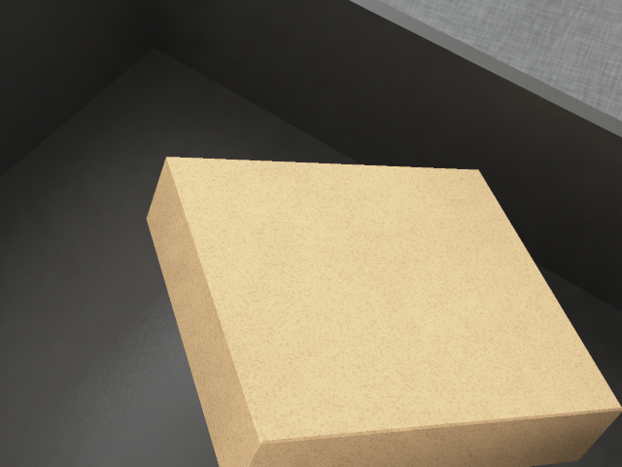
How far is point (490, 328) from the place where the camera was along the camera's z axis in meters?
0.410

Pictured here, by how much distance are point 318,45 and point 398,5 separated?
15.6 cm

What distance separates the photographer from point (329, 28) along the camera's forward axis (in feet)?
1.771

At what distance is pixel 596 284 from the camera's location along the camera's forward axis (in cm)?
54.7

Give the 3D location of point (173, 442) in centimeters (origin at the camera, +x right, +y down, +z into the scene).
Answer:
(-6.7, 10.2, 49.9)

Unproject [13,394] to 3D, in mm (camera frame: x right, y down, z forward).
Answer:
(-149, 80, 512)

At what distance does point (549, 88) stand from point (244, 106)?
0.213 meters

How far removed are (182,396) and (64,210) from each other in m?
0.138

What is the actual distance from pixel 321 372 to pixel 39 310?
0.231 m

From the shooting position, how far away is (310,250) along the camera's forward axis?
1.336 feet

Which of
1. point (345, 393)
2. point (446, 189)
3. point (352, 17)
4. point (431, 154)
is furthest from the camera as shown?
point (431, 154)

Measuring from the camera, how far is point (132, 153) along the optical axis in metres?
0.606

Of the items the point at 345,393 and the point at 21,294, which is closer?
the point at 345,393

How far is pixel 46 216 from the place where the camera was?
0.578 m

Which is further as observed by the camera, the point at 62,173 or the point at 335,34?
the point at 62,173

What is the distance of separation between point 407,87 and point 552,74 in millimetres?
164

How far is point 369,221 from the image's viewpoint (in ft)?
1.421

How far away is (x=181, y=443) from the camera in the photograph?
499mm

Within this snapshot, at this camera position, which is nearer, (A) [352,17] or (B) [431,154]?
(A) [352,17]

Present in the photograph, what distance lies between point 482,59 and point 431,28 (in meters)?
0.031

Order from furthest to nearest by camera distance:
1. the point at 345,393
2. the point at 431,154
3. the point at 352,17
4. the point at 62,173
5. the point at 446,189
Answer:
1. the point at 62,173
2. the point at 431,154
3. the point at 352,17
4. the point at 446,189
5. the point at 345,393

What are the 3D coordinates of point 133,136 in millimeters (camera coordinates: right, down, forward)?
(-106, -58, 614)

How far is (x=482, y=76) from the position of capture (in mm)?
494
